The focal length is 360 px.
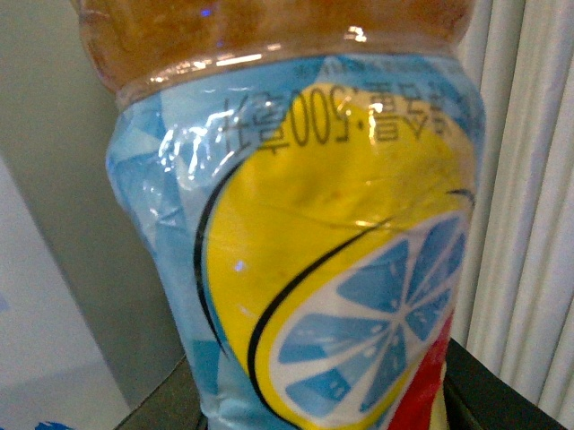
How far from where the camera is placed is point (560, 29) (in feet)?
0.965

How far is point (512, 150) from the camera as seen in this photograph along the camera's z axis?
357 millimetres

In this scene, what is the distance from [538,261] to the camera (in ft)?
1.212

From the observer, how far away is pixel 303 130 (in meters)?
0.062

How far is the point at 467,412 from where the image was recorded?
0.207 feet

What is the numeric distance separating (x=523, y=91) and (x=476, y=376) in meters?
0.353

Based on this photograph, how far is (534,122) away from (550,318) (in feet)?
0.694

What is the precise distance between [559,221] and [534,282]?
7.6 cm

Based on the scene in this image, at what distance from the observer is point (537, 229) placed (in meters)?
0.361

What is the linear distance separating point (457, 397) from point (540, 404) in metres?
0.501

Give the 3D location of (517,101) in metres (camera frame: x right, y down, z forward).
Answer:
(0.220, -0.113, 0.340)

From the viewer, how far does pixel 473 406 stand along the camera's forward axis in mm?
63

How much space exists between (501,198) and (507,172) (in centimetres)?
3.1

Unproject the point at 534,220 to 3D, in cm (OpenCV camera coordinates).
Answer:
(25.4, 0.2, 36.4)

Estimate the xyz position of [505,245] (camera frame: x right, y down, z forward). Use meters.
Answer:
(0.243, 0.029, 0.394)

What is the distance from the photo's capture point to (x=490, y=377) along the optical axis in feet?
0.226

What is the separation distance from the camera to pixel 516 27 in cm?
33.1
